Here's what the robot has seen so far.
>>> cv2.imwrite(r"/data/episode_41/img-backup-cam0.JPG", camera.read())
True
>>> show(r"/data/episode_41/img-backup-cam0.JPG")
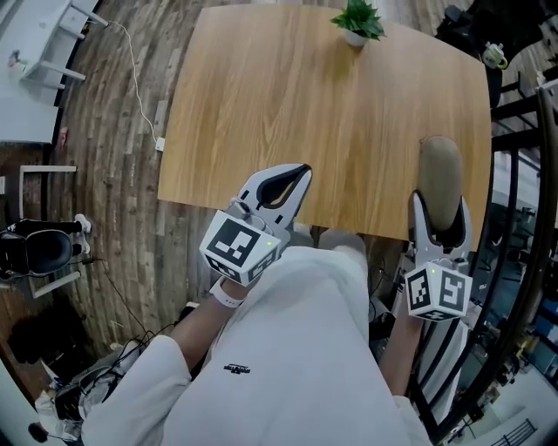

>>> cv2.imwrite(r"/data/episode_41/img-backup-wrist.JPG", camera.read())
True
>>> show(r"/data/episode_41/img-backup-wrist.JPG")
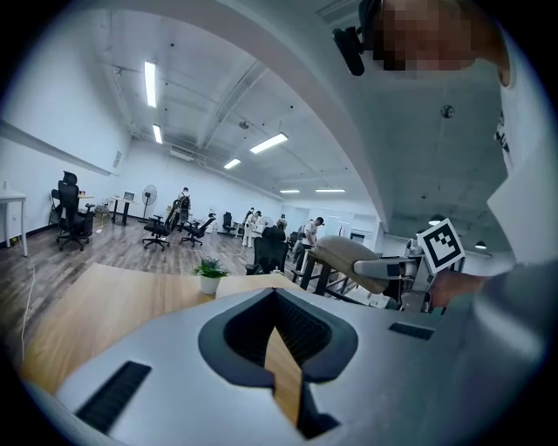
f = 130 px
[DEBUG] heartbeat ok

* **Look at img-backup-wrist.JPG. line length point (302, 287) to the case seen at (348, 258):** 0.91 metres.
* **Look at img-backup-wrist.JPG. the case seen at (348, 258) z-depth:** 0.22 metres.
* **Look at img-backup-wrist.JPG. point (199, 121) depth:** 2.86 metres.
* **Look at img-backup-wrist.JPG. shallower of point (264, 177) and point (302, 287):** Point (302, 287).
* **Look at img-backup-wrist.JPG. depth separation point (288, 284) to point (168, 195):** 3.28 metres.
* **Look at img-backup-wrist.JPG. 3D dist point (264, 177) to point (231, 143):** 2.66 metres.
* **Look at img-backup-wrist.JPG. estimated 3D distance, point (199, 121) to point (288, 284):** 4.46 metres.
